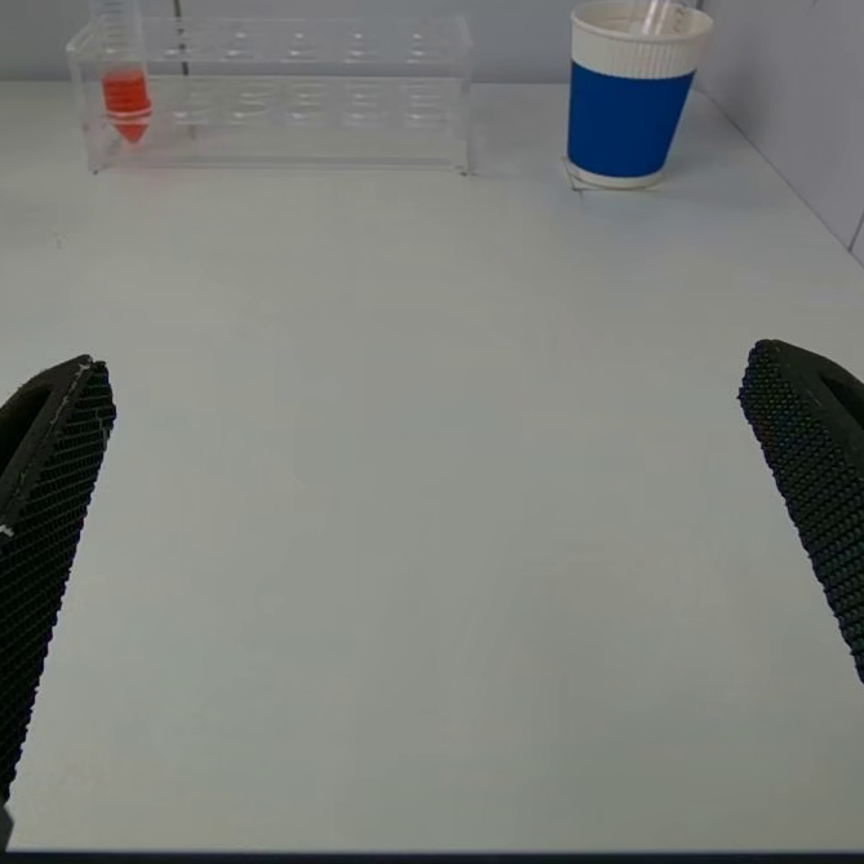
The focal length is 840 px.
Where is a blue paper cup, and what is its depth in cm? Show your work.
Location: (634, 67)
Edge pixels: (636, 187), (643, 1)
Span in the image = √((643 − 636)² + (187 − 1)²) = 186 px
Physical span ≈ 10.9 cm
Distance = focal length × physical span ÷ span in the image = 840 × 10.9 ÷ 186 = 49.2 cm
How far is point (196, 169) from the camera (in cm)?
52.5
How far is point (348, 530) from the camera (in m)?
0.292
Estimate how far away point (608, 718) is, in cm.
23.5
